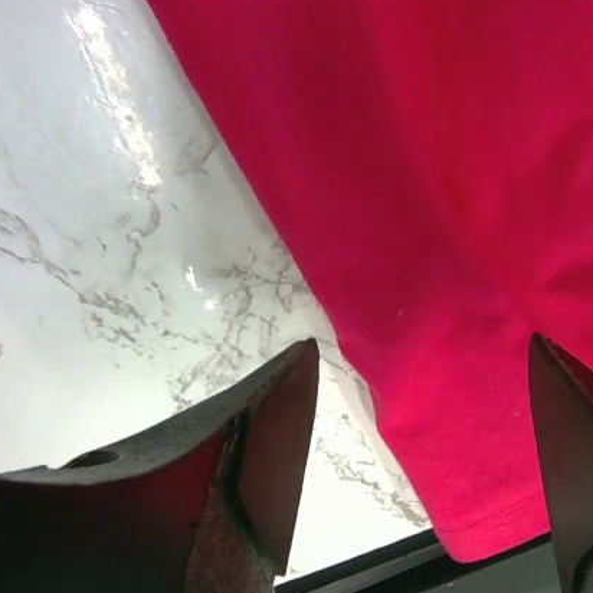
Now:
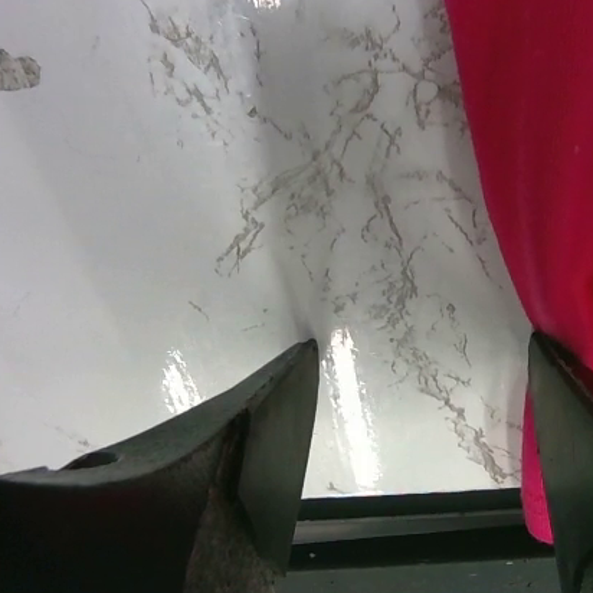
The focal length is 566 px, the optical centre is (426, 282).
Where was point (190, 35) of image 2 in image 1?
[110, 298]
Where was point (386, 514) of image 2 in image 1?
[342, 577]
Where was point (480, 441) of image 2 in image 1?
[396, 500]
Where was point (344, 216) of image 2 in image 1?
hidden
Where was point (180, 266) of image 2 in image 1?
hidden
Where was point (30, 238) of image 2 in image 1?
[8, 459]
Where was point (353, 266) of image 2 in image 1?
hidden
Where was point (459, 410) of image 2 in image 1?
[374, 484]
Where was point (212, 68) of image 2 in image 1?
[130, 314]
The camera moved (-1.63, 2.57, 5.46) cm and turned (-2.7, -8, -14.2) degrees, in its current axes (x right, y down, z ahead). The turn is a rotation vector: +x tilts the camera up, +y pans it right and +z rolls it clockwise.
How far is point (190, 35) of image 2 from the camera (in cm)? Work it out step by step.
In image 1: (110, 298)
Lens distortion: small
Corrected for the turn = (110, 298) rotated by (2.7, 8, 14.2) degrees = (214, 207)
Disparity in y = 207 − 35 = 172 px
Pixels from centre = 207 − 282 = -75 px
Depth = (focal length × move down − pixels from centre × move ahead) / disparity = (566 × 2.57 − (-75) × 5.46) / 172 = (1454.62 − (-409.5)) / 172 = 1864.12 / 172 = 10.8 cm
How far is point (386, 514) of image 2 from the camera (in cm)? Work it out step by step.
In image 1: (342, 577)
Lens distortion: small
Corrected for the turn = (342, 577) rotated by (2.7, 8, 14.2) degrees = (358, 520)
Disparity in x = 358 − 386 = -28 px
Pixels from centre = 358 − 426 = -68 px
Depth = (focal length × move right − pixels from centre × move ahead) / disparity = (566 × (-1.63) − (-68) × 5.46) / (-28) = (-922.58 − (-371.28)) / (-28) = -551.3 / (-28) = 19.7 cm
